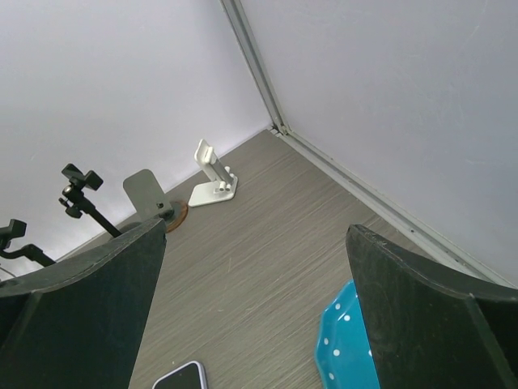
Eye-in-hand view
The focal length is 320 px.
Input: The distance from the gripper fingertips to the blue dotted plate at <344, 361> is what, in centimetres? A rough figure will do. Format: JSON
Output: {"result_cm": 28}
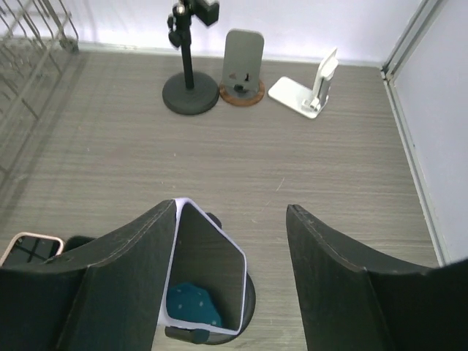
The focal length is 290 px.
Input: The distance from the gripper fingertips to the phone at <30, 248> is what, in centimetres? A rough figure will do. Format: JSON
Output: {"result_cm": 39}
